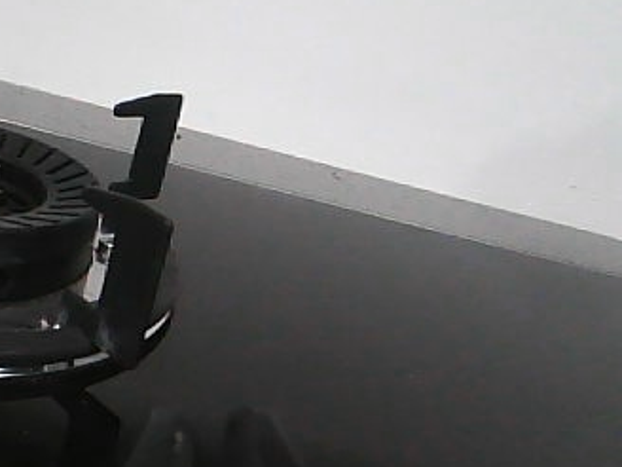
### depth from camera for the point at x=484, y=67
about 0.600 metres

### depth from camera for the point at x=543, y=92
about 0.608 metres

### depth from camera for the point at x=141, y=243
about 0.279 metres

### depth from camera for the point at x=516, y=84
about 0.606 metres

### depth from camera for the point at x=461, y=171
about 0.626 metres

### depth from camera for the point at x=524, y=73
about 0.603 metres

